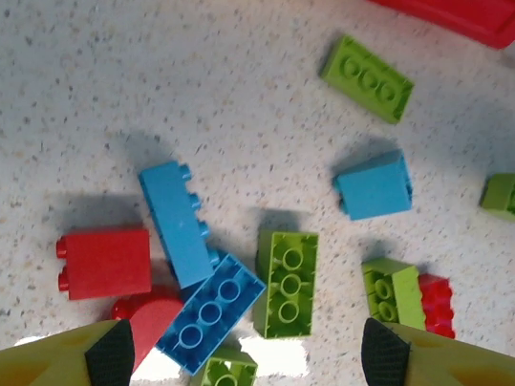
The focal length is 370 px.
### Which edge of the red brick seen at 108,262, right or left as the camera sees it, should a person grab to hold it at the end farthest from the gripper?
left

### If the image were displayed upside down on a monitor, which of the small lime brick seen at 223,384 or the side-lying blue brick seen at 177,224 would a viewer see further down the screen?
the side-lying blue brick

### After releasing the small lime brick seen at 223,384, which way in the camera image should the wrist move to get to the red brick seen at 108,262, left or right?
left

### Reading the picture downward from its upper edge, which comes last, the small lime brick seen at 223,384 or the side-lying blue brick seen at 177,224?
the small lime brick

